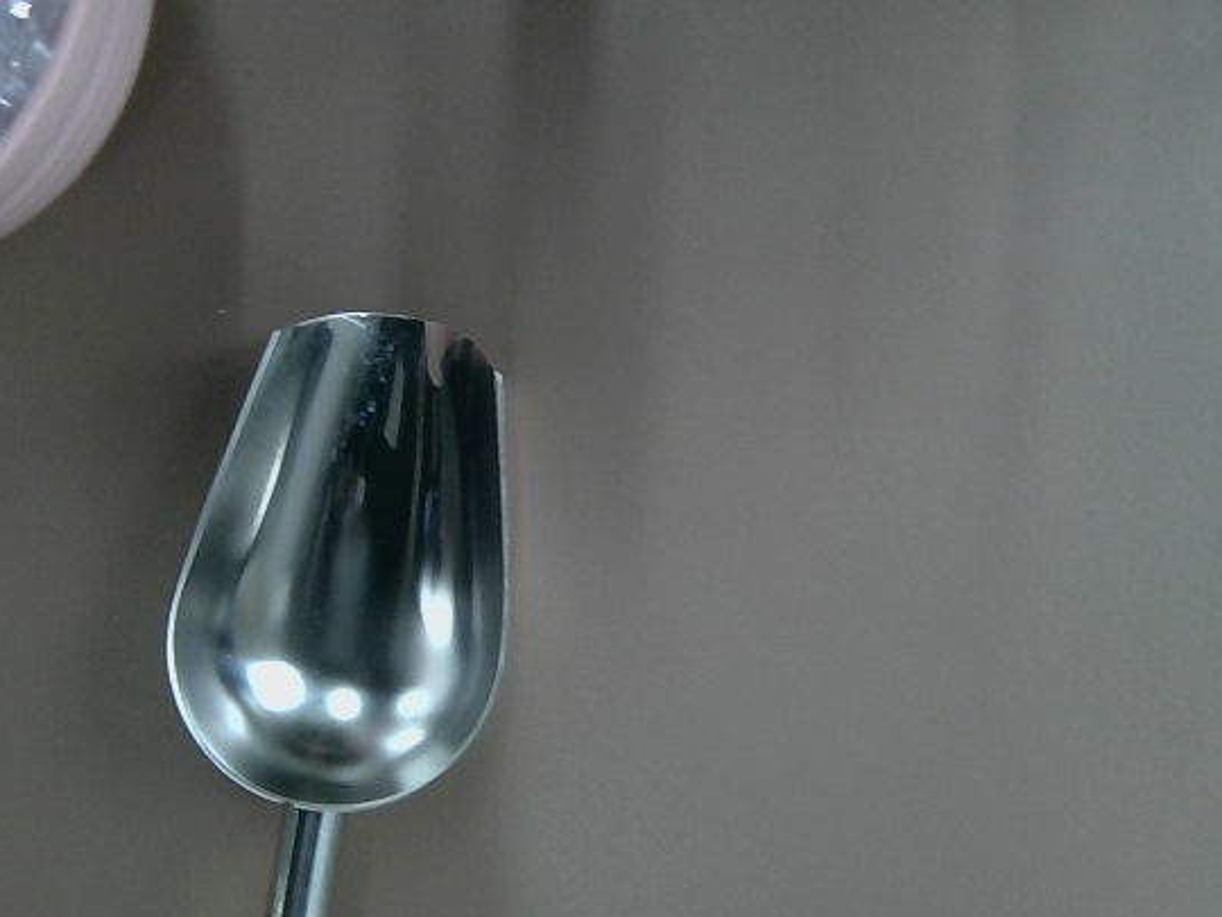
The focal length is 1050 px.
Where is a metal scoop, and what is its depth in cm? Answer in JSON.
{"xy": [336, 632], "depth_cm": 31.1}
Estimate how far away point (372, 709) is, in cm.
31.1
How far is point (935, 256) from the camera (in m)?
0.33
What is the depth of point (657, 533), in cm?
34.0
